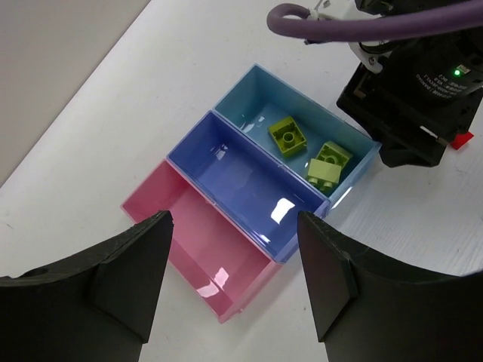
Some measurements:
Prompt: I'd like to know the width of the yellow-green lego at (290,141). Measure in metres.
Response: 0.033 metres

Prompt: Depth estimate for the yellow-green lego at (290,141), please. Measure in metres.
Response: 0.350 metres

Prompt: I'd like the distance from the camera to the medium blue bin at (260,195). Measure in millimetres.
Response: 361 millimetres

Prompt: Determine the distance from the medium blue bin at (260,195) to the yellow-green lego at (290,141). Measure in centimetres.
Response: 7.4 centimetres

